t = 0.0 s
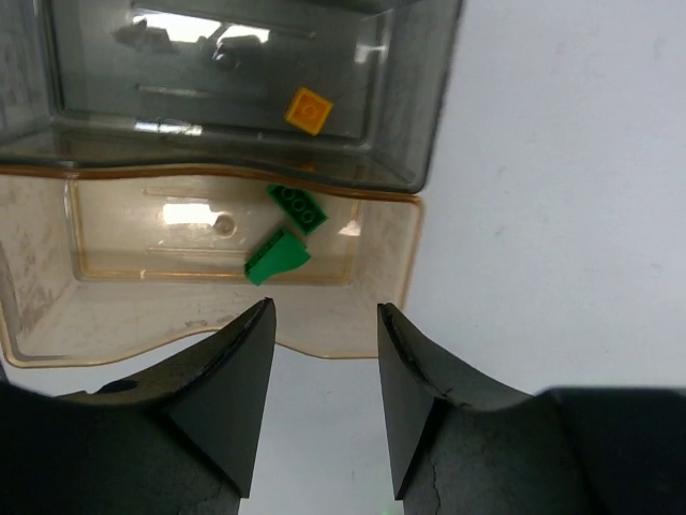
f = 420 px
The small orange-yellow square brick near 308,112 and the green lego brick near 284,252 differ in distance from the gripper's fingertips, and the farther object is the small orange-yellow square brick.
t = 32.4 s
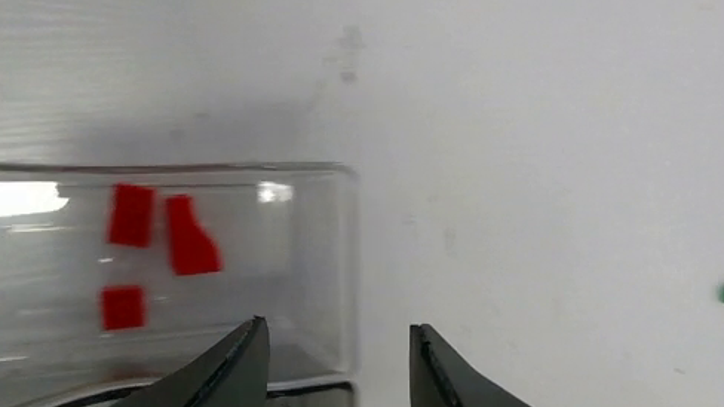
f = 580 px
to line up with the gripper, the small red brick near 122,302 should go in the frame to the right.
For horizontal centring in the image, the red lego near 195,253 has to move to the right.
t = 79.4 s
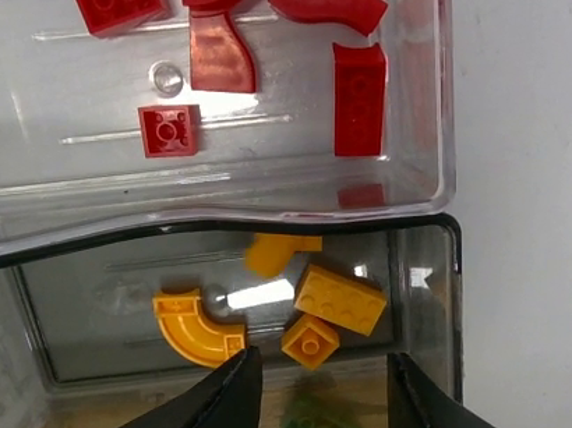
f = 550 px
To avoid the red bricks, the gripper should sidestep left.
